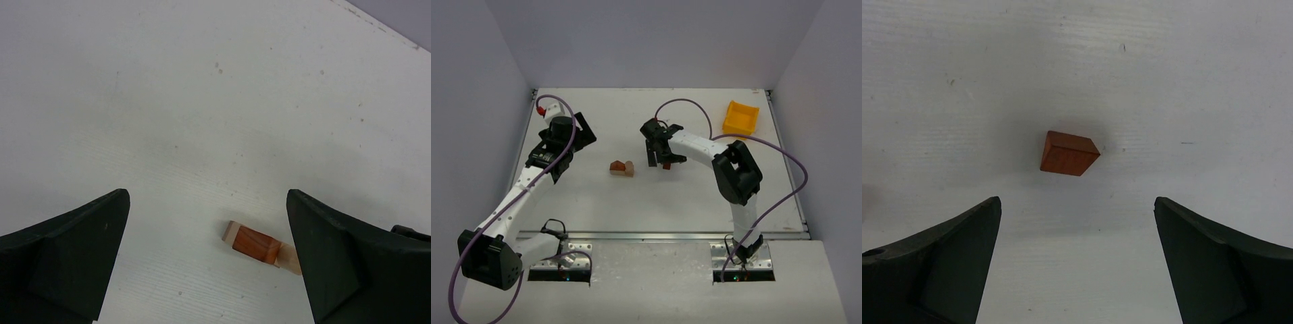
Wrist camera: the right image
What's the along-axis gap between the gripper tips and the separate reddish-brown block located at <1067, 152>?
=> about 21 millimetres
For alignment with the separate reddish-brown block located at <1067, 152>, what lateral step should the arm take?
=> left by 7 millimetres
